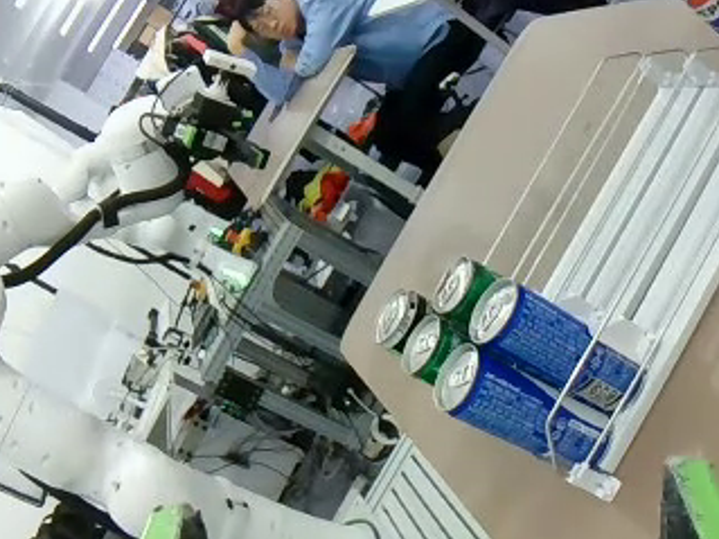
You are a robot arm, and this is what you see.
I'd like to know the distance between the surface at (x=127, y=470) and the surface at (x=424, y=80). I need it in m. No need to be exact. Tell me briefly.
roughly 2.2 m

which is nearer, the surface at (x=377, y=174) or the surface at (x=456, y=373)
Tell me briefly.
Closer: the surface at (x=456, y=373)

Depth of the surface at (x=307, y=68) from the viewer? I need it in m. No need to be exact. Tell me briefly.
Depth: 2.8 m.

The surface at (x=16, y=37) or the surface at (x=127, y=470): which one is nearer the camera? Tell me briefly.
The nearer one is the surface at (x=127, y=470).

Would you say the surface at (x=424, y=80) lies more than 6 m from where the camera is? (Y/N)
N

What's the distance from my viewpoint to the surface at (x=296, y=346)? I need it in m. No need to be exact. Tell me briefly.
The camera is 3.2 m from the surface at (x=296, y=346).

